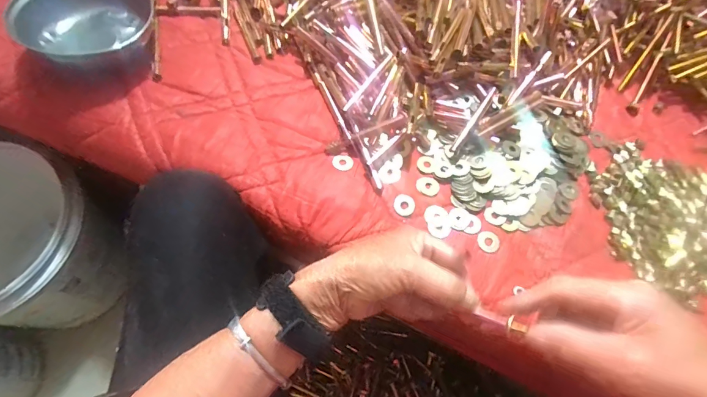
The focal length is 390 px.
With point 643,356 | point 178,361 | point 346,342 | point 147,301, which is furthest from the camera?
point 346,342

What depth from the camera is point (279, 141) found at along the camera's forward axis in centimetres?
42.8

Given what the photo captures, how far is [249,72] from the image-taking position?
463 mm

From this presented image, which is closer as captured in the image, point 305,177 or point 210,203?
point 210,203

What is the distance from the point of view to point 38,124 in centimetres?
44.7

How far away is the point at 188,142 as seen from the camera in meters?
0.412

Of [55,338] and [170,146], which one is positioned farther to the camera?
[55,338]

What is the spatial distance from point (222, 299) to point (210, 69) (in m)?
0.266

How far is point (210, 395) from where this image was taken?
271 millimetres

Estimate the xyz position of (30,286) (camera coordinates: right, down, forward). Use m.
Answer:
(-0.448, 0.122, 0.546)

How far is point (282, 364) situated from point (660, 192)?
0.409 m

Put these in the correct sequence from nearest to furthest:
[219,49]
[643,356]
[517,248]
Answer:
[643,356]
[517,248]
[219,49]

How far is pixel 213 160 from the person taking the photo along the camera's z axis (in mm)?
404

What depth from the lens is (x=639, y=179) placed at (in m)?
0.419

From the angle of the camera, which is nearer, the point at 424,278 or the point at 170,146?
the point at 424,278

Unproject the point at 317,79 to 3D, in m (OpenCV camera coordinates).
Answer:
(-0.043, -0.139, 0.461)

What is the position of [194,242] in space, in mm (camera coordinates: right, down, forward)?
(-141, 39, 349)

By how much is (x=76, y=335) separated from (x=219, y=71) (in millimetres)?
588

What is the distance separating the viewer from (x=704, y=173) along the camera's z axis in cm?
45.0

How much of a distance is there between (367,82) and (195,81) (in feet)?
0.637

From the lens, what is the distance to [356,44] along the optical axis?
0.448 m

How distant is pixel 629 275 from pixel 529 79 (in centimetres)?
22.9

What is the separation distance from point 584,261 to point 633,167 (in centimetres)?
12.7
